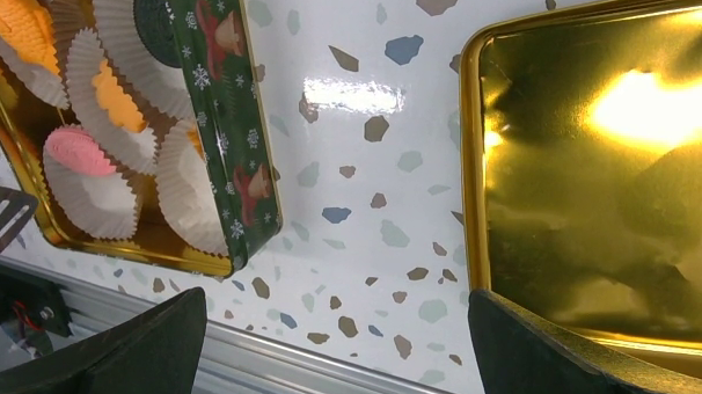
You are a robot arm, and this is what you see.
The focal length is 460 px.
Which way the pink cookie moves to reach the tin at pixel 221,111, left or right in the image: right.
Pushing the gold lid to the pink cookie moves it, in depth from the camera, farther
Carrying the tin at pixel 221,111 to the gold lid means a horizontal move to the right in the frame.
